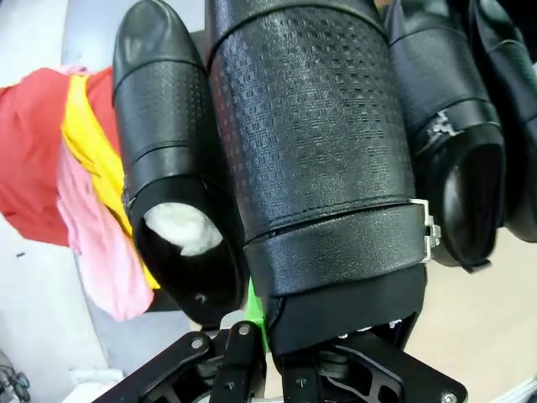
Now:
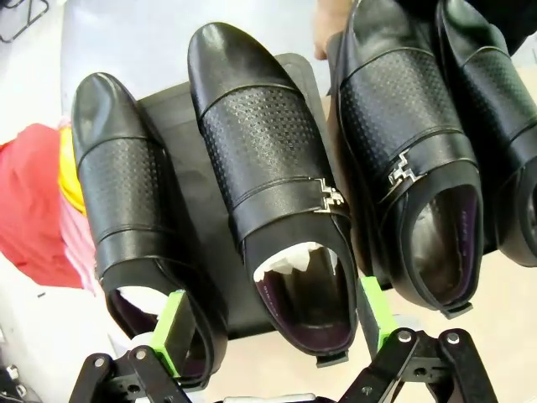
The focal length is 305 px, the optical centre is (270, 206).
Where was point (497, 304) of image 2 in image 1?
[492, 286]
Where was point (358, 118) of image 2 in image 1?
[400, 79]
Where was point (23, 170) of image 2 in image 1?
[25, 112]
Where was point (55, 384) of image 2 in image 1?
[27, 349]
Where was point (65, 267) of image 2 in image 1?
[54, 220]
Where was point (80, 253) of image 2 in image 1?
[71, 206]
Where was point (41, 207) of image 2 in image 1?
[40, 153]
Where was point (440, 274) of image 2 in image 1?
[456, 236]
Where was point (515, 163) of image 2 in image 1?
[530, 141]
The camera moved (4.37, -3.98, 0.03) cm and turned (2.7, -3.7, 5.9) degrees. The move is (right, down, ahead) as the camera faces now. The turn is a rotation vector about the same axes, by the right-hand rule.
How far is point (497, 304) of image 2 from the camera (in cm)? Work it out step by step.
In image 1: (492, 286)
Lens distortion: too large to triangulate
Depth by eye: about 33.8 cm
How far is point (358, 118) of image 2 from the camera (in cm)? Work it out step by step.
In image 1: (400, 79)
Lens distortion: too large to triangulate
Depth by eye: about 22.0 cm
